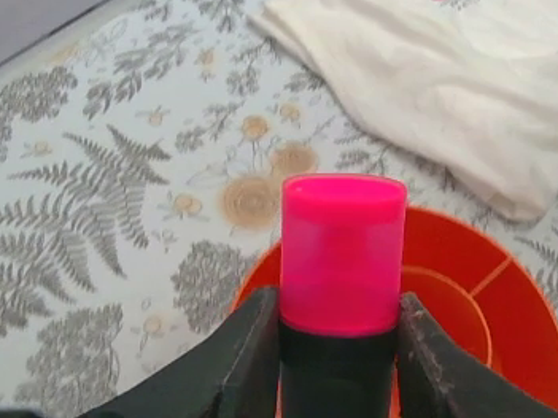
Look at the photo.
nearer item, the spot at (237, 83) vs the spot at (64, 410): the spot at (64, 410)
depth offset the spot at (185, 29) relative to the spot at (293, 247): 341 mm
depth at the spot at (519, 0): 474 mm
